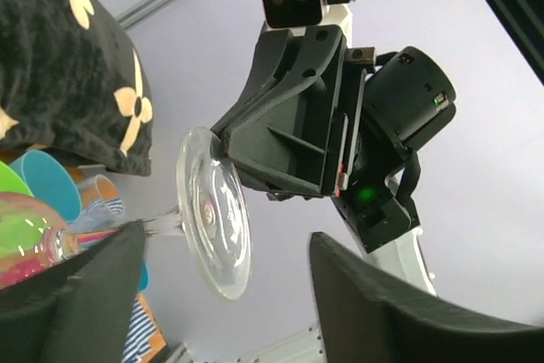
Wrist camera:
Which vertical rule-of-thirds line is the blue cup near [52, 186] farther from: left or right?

right

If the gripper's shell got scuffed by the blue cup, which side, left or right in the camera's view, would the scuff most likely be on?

left

